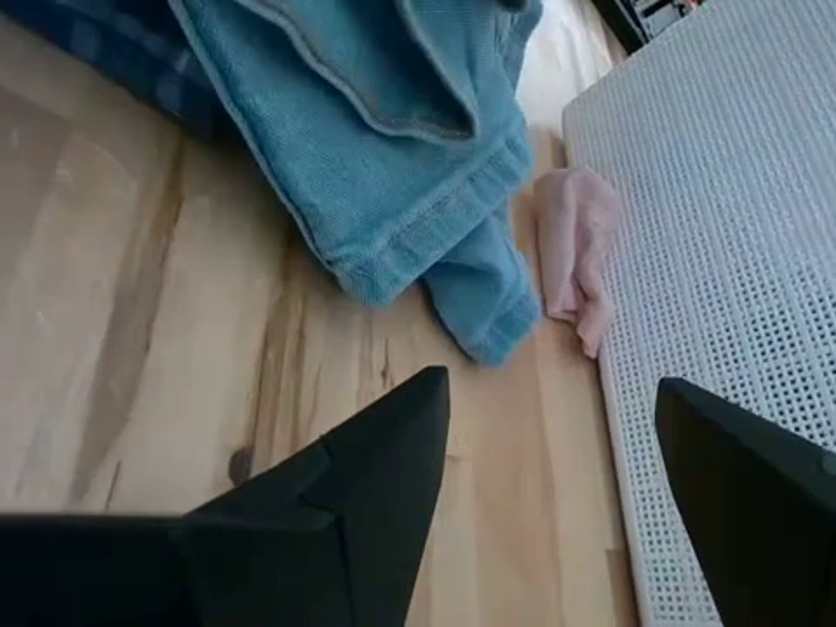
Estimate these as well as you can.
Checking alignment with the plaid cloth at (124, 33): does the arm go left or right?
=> Relative to the gripper, the plaid cloth at (124, 33) is on the left.
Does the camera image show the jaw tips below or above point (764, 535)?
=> The jaw tips appear above point (764, 535) in the camera image.
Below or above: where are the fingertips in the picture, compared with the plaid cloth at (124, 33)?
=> The fingertips appear below the plaid cloth at (124, 33) in the picture.
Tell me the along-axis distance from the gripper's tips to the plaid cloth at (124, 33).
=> Looking down the gripper's axis, the fingertips are behind the plaid cloth at (124, 33) by 2.0 inches.
